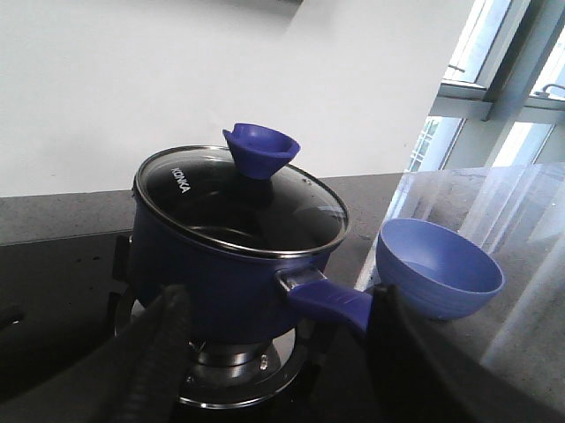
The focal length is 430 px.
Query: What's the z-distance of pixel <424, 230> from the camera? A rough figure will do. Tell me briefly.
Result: About 58 cm.
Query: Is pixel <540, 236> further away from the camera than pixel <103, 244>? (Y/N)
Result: Y
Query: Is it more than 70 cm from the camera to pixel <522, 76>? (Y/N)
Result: Y
